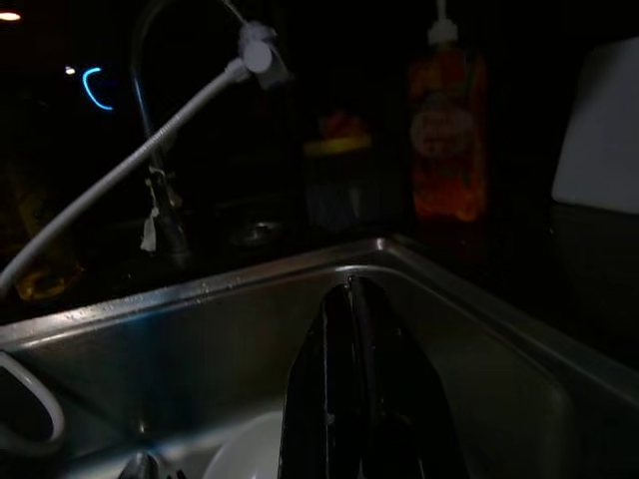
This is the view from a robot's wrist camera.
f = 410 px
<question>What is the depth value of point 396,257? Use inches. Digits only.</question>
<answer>19.8</answer>
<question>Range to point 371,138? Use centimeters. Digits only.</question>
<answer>53.6</answer>
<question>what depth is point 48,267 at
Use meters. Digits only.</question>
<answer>0.470</answer>
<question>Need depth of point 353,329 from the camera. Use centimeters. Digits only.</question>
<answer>8.0</answer>
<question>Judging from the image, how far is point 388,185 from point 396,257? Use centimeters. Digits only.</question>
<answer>11.2</answer>
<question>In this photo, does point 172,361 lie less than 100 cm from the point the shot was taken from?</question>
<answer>yes</answer>
